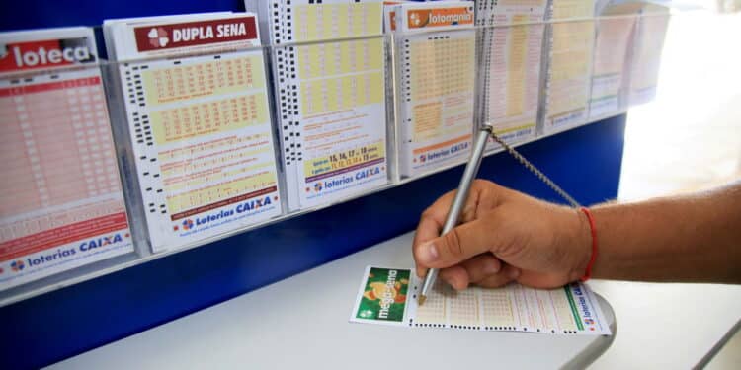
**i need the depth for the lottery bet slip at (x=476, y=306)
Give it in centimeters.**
about 47.7 cm

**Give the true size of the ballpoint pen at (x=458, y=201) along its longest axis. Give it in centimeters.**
about 13.4 cm

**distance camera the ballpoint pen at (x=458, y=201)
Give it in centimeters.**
about 48.9 cm

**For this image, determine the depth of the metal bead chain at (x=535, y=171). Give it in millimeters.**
about 521 mm

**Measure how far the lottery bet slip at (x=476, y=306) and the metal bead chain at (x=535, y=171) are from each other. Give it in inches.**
about 4.5 in

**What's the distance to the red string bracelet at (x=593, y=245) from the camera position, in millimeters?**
about 476 mm

